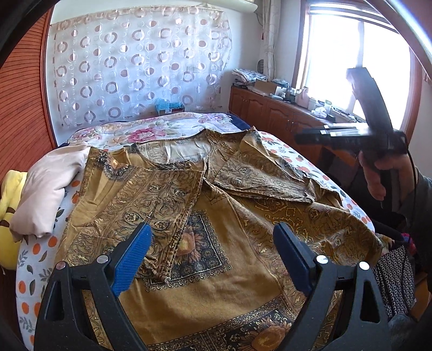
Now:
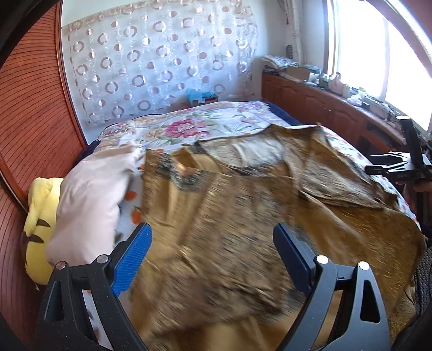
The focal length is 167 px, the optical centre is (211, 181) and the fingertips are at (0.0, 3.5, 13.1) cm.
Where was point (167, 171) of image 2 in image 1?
[102, 164]
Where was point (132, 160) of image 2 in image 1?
[82, 157]
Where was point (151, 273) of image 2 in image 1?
[72, 233]
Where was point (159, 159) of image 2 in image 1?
[99, 155]
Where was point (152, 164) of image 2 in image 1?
[92, 158]
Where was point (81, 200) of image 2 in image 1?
[38, 181]
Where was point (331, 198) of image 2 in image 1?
[242, 190]
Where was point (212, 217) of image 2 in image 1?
[125, 199]
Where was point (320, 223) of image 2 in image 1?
[222, 211]
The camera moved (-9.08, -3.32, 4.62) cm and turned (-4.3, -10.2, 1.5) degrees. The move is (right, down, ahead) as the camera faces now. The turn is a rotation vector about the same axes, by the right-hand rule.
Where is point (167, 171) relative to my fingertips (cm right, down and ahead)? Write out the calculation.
Same point in image 1: (102, 164)
Lens distortion: too large to triangulate
Estimated depth ≈ 24.7 cm
Right of the camera ≈ -6.7 cm
Down from the camera ≈ -1.5 cm
Offset = (right, down, depth) − fingertips = (-6.7, -1.5, 24.7) − (0.0, 3.5, 13.1) = (-6.7, -5.0, 11.6) cm
If I closed now, would that point be between the fingertips? no
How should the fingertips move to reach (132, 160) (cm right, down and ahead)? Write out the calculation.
Same point in image 1: (82, 157)
Lens distortion: too large to triangulate
Estimated depth ≈ 27.7 cm
Right of the camera ≈ -14.3 cm
Down from the camera ≈ -3.8 cm
Offset = (right, down, depth) − fingertips = (-14.3, -3.8, 27.7) − (0.0, 3.5, 13.1) = (-14.3, -7.3, 14.6) cm
If I closed now, would that point be between the fingertips? no
